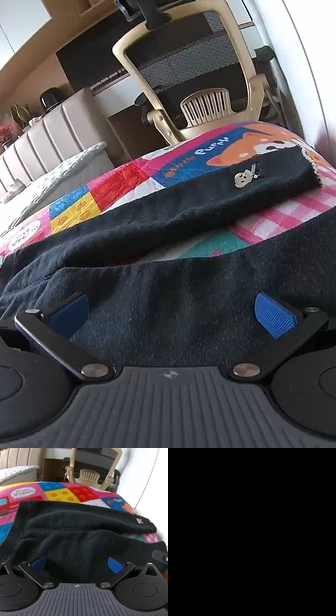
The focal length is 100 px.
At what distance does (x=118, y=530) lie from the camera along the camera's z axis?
234 millimetres

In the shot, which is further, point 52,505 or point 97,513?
point 97,513

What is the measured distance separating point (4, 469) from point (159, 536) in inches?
61.79

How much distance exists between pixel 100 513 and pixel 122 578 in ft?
0.760

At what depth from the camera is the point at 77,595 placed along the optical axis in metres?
0.050

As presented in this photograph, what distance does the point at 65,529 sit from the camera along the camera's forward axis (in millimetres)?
194

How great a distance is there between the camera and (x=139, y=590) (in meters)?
0.049

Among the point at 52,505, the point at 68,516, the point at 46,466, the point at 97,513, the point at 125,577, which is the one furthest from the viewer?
the point at 46,466

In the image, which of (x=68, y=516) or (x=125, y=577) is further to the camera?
(x=68, y=516)

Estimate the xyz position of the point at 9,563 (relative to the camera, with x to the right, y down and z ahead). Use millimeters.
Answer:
(-106, 46, 104)

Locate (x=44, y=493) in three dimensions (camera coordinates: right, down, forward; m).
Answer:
(-0.129, -0.129, 0.290)

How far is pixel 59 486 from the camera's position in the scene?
1.130 feet

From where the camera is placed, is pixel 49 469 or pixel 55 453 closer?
pixel 55 453

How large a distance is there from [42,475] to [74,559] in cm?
135.6

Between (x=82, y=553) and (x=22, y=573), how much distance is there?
0.109 meters

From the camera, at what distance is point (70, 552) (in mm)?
165

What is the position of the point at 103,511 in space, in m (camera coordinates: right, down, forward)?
(0.059, -0.063, 0.291)

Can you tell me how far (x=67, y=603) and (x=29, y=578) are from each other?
4.2cm

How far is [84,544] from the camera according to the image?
0.179m

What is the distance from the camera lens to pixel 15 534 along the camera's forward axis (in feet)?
0.495

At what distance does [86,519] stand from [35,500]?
14.4 cm

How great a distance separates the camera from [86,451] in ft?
2.212

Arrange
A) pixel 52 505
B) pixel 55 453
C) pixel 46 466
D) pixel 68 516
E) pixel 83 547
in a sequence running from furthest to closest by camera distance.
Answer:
pixel 46 466
pixel 55 453
pixel 52 505
pixel 68 516
pixel 83 547
